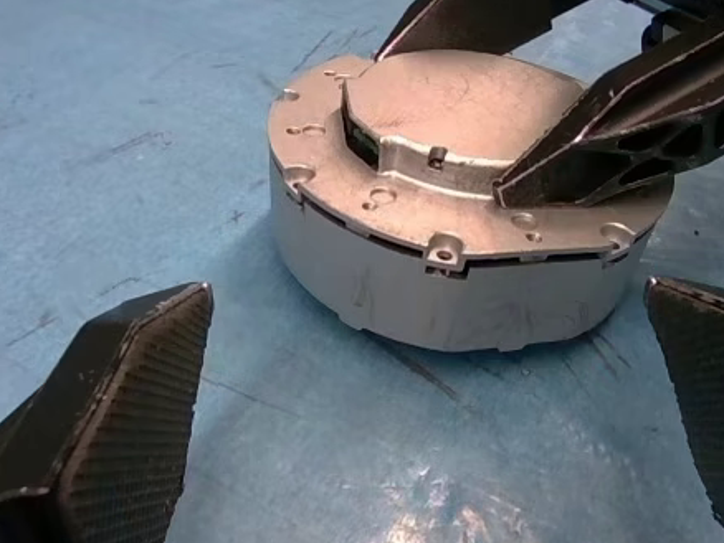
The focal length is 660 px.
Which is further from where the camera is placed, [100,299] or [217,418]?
[100,299]

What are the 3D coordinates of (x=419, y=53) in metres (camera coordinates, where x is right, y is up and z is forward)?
(0.015, 0.056, 0.164)

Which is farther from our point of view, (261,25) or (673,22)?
(261,25)

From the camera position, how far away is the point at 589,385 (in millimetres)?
142

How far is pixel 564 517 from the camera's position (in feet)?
0.39

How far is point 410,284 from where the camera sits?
0.413 feet

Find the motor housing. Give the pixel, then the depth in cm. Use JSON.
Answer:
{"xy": [427, 289], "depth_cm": 12.5}

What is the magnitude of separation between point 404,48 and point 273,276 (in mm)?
67

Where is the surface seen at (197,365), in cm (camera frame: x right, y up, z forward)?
(-2.6, -1.5, 10.3)

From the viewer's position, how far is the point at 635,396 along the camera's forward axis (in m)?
0.14

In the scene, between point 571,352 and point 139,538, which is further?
point 571,352

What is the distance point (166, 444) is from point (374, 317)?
58mm

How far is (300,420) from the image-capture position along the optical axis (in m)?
0.13

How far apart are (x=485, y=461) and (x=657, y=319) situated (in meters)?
0.05

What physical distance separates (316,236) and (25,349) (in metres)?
0.07

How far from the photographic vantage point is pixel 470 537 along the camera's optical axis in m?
0.12

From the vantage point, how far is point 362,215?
0.12m

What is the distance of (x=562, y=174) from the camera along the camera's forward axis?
124mm
